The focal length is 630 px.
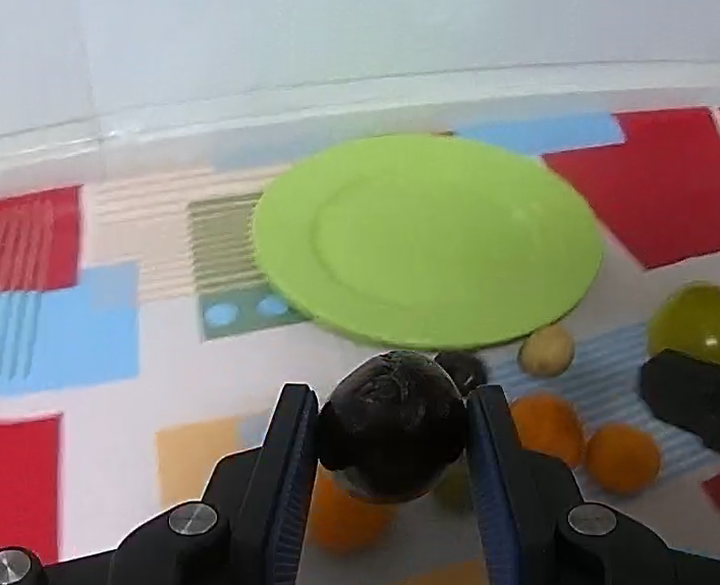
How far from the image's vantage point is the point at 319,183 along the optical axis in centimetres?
42.5

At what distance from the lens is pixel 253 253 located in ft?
1.291

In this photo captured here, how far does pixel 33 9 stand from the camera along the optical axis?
351 mm

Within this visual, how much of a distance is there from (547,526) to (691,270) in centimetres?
36.0

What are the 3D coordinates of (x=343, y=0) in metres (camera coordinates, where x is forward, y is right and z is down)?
(0.412, -0.013, -0.207)

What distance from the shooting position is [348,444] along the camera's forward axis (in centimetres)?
10.8

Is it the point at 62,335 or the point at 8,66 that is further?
the point at 8,66

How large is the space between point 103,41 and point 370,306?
0.854 ft

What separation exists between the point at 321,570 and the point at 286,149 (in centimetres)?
31.6

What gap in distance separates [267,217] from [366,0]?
176 millimetres

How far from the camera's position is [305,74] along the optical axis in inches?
17.42

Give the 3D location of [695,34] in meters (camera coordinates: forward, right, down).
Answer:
(0.504, 0.323, -0.245)

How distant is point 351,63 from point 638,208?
0.242 m

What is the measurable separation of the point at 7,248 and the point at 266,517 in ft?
1.271

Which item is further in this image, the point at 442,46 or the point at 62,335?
the point at 442,46

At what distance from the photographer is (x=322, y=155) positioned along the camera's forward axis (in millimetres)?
445

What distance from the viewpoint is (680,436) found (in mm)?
281

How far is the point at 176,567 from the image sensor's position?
70mm

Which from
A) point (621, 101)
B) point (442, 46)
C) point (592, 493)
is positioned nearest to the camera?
point (592, 493)

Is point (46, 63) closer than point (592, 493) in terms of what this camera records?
No

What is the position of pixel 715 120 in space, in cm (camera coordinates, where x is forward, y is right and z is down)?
(52.6, 34.9, -16.4)

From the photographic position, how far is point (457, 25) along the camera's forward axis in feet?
1.467

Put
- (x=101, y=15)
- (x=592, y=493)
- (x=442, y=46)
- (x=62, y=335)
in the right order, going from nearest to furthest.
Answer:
1. (x=592, y=493)
2. (x=62, y=335)
3. (x=101, y=15)
4. (x=442, y=46)
